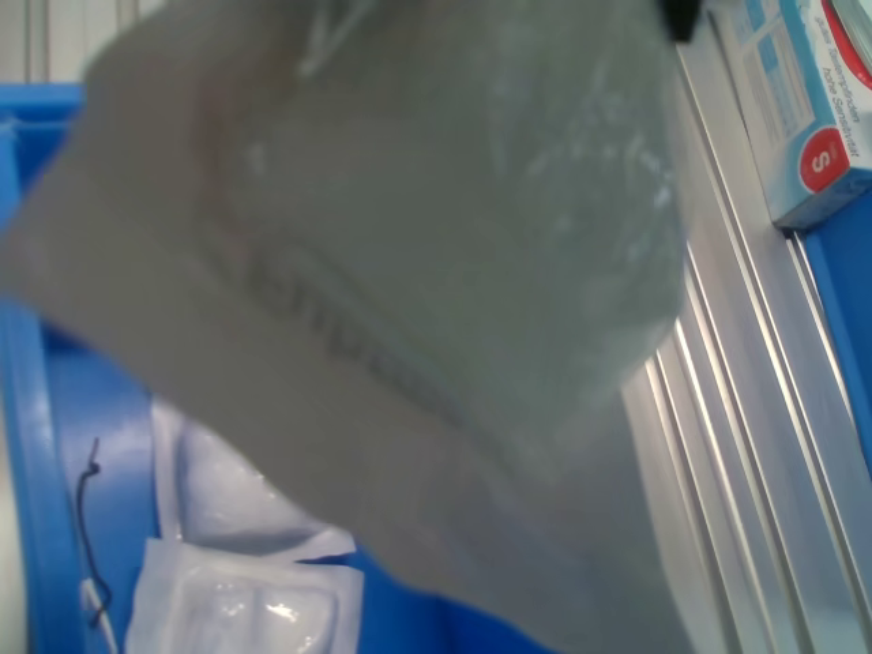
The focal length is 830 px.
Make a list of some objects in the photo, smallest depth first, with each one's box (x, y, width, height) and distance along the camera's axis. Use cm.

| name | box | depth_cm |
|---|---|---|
| white sterile package | [125, 541, 239, 113] | 29.3 |
| white sterile package | [153, 401, 203, 160] | 29.8 |
| black wire | [76, 439, 37, 189] | 31.4 |
| blue plastic bin | [0, 86, 544, 568] | 32.0 |

